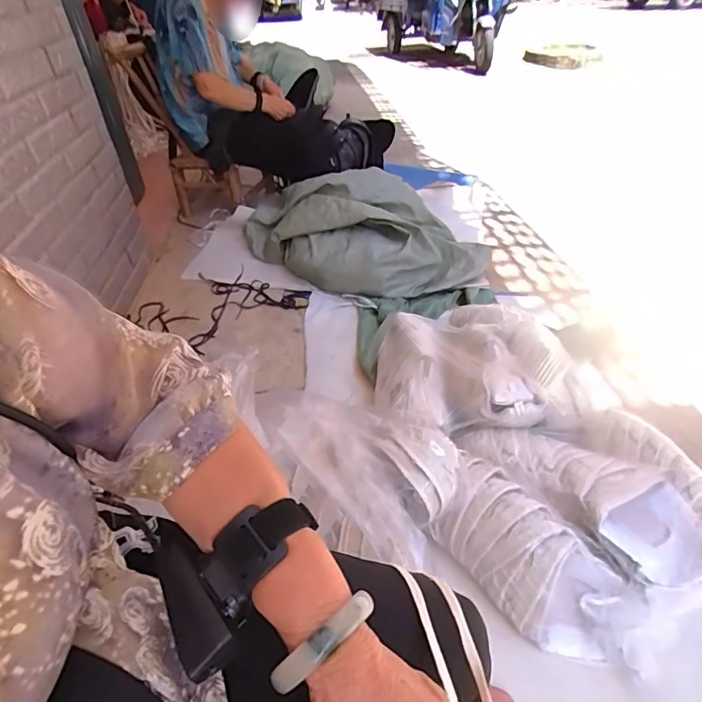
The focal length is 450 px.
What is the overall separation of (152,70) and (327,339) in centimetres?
133.9

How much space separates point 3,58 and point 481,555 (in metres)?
1.32

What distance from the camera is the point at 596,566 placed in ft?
2.33

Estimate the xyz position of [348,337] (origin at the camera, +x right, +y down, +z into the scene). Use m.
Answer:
(-0.007, -0.039, 1.299)

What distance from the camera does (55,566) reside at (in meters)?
0.21

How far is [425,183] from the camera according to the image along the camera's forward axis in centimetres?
204.1

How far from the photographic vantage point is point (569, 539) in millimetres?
702

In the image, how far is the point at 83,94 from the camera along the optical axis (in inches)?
48.52

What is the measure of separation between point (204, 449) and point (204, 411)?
0.079 ft

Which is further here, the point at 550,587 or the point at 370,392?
the point at 370,392

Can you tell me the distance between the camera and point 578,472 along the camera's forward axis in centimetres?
78.2

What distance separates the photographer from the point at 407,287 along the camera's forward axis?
4.586 ft

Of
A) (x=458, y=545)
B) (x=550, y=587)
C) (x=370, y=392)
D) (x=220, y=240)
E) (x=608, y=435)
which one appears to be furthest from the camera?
(x=220, y=240)

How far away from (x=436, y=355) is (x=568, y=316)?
74.3cm

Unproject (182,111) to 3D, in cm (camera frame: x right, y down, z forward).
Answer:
(-61.0, -86.5, 164.0)

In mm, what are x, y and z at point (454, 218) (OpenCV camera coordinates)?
(437, -559, 1909)

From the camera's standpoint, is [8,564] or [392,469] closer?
[8,564]

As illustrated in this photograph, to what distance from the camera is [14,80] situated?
94.5cm

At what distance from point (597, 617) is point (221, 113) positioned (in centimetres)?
178.4

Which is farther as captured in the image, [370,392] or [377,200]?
[377,200]

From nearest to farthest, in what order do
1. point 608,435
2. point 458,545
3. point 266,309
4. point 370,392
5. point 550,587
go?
point 550,587, point 458,545, point 608,435, point 370,392, point 266,309

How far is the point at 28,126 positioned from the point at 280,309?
736 millimetres

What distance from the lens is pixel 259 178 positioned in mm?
2053
